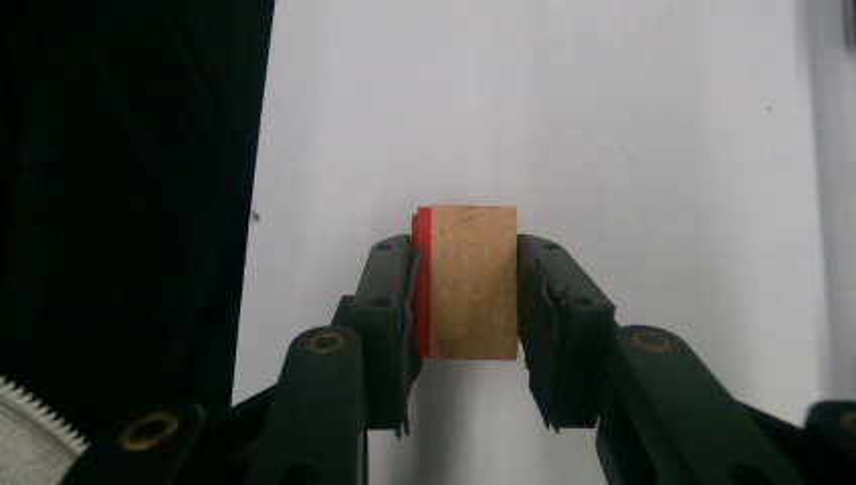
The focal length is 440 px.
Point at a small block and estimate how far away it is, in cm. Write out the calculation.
Location: (469, 281)
Edge pixels: (464, 207), (464, 358)
Apparent span = 358 - 207 = 151 px
Actual span ≈ 2.9 cm
Depth = focal length × actual span / apparent span = 440 × 2.9 / 151 = 8.5 cm
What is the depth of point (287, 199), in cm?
13.2
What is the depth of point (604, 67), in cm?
13.7
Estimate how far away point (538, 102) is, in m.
0.14
